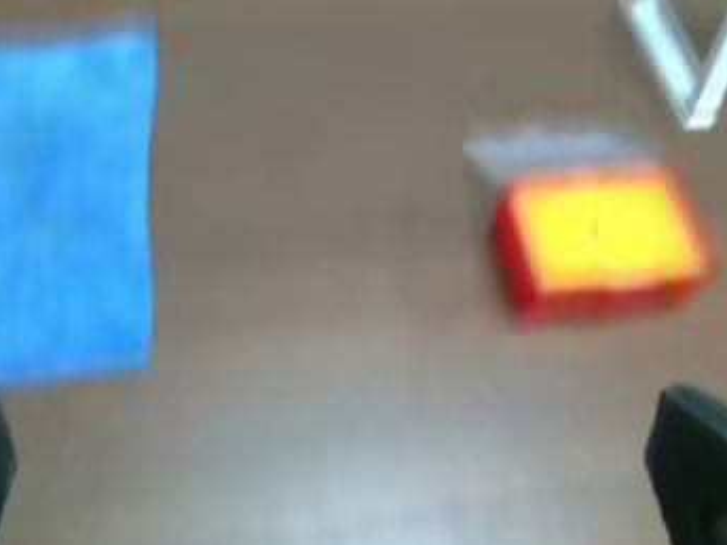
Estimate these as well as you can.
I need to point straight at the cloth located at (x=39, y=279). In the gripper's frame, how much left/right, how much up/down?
Left by 21.1 centimeters, down by 20.2 centimeters.

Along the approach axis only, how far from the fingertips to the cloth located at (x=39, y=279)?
31.0 centimeters.

